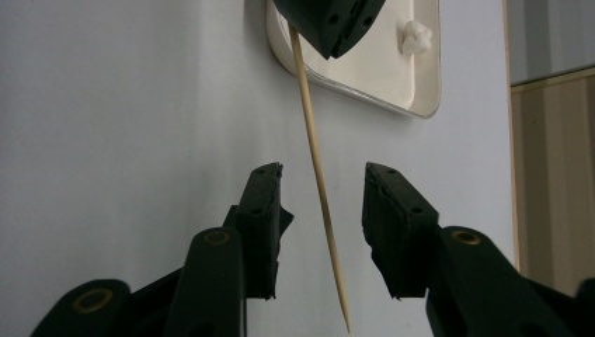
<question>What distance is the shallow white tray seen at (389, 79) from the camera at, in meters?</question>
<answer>0.210 m.</answer>
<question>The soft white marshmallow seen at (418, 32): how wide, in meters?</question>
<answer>0.017 m.</answer>
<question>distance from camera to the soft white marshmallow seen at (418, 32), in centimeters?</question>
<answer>21.3 cm.</answer>
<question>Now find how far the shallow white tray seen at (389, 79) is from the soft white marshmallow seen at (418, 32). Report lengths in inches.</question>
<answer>1.6 in.</answer>
